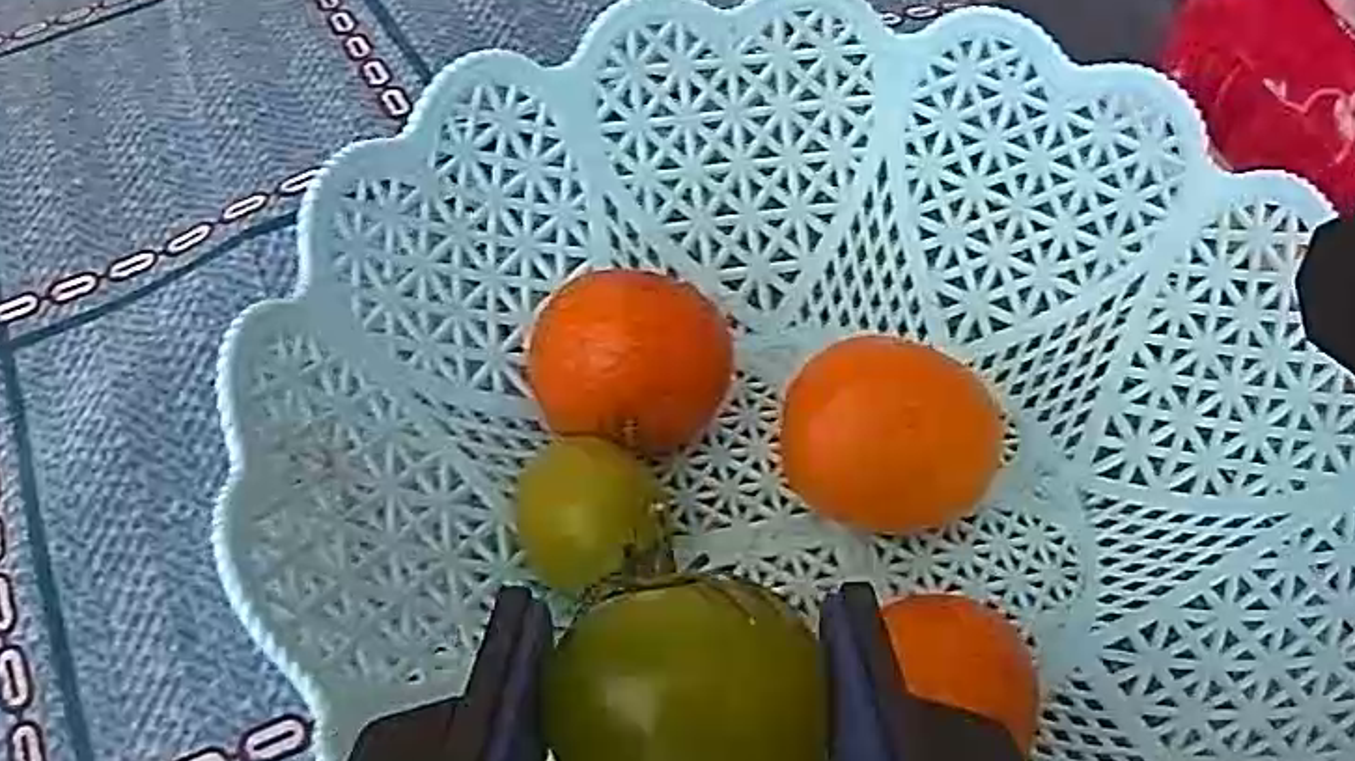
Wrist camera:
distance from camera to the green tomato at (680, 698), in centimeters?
10.9cm
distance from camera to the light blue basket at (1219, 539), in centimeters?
20.8cm
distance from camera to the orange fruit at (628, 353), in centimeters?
20.8cm
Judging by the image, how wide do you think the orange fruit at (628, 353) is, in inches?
1.5in
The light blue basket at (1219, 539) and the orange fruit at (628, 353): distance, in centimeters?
12.2cm
